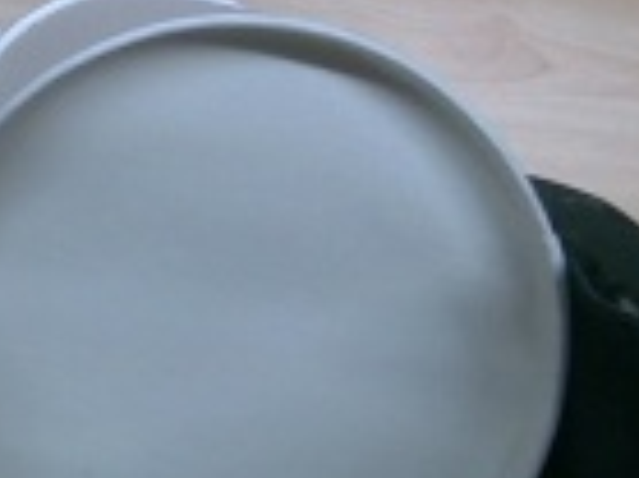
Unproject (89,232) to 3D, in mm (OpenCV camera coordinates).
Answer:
(-18, -1, 78)

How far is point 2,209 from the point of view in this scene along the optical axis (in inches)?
3.02

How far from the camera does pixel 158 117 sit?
0.255ft

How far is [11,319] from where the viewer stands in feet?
0.256

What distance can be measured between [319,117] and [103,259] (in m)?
0.021

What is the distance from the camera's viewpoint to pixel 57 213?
0.077 m

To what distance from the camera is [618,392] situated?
0.267 ft

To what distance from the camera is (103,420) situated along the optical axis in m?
0.080

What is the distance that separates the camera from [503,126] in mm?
413

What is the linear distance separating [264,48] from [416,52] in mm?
334

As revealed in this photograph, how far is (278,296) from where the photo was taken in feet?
0.268

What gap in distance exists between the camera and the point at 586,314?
8.5 cm

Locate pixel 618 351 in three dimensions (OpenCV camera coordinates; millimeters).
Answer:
(22, 8, 81)

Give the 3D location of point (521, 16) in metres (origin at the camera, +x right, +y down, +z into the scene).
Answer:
(0.077, -0.088, 0.413)

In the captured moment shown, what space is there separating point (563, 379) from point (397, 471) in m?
0.015

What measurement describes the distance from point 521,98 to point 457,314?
34.1 centimetres

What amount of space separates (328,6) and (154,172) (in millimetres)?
330
